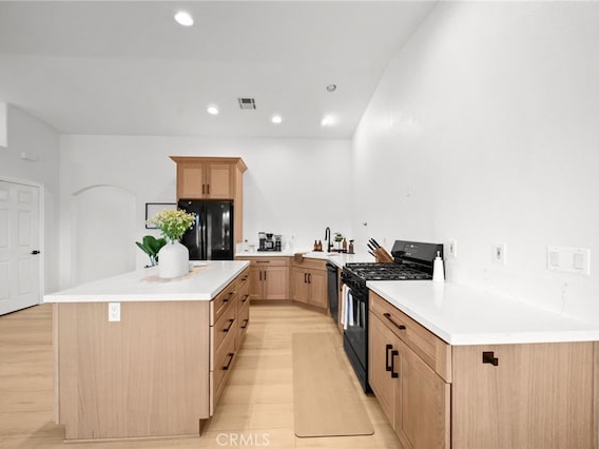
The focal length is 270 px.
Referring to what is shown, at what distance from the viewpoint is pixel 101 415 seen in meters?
1.57

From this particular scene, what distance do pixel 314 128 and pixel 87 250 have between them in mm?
4964

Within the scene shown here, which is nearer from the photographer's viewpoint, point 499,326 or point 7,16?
point 499,326

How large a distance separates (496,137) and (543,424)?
1.35 metres

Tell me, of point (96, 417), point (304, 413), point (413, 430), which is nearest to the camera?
point (413, 430)

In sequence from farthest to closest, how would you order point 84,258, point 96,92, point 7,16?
point 84,258 → point 96,92 → point 7,16

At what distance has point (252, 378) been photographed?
2290mm

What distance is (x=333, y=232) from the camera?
527 cm

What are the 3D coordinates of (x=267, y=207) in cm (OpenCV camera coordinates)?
(-62, -34, 522)

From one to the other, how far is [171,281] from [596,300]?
2.25 meters

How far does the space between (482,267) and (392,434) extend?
3.87 feet

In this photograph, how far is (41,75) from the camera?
3348 millimetres

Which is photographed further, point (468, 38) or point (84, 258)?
point (84, 258)

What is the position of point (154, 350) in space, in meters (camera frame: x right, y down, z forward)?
(-0.85, 0.74, 1.58)

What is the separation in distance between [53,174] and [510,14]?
6566 mm

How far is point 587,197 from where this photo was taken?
42.5 inches

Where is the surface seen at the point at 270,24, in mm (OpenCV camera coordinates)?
(-266, -1836, 2471)

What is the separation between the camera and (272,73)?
128 inches

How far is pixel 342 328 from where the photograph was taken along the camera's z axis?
2.97 metres

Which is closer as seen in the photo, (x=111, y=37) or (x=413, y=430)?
(x=413, y=430)

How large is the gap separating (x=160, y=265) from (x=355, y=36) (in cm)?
273

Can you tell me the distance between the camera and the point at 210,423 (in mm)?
1764

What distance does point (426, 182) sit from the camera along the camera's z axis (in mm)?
2282
